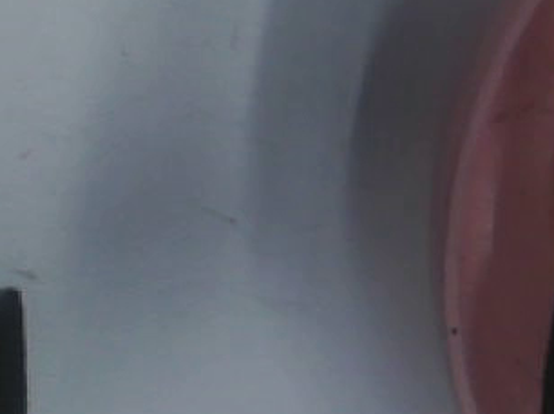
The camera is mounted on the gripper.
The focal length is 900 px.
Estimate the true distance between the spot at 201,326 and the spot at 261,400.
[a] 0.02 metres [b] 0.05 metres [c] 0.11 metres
a
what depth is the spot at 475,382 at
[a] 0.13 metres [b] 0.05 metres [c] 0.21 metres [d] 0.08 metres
c
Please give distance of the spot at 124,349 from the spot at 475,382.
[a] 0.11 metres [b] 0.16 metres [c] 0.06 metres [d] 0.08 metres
d
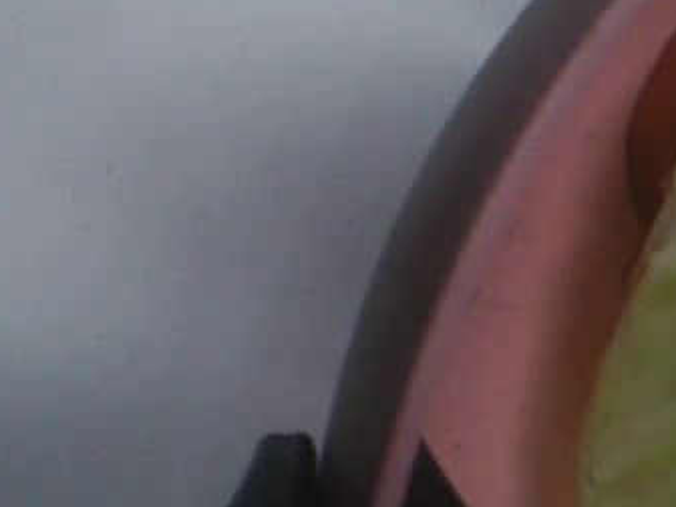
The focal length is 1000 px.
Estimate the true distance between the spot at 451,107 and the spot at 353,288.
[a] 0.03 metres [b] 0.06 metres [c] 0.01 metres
b
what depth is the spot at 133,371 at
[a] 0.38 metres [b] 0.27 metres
b
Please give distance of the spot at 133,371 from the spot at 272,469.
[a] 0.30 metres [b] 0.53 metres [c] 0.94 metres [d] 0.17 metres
d
